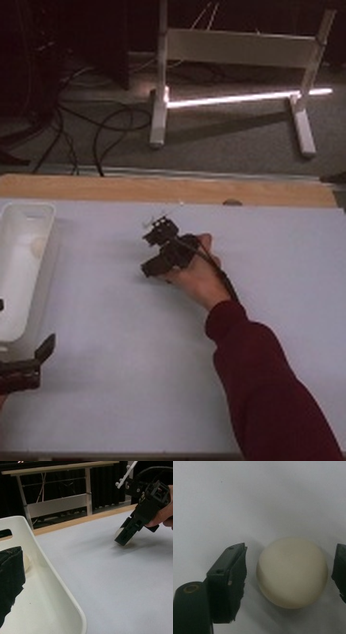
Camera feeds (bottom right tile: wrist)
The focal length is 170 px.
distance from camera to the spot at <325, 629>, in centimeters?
10.7
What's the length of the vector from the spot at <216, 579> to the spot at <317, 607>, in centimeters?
7.5
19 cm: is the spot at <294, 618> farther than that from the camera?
No.
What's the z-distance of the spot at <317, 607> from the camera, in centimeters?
11.1
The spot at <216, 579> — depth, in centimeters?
6.6
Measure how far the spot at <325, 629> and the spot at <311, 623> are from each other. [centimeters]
1.0
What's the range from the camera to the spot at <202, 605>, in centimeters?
5.6
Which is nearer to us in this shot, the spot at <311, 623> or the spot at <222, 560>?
spot at <222, 560>
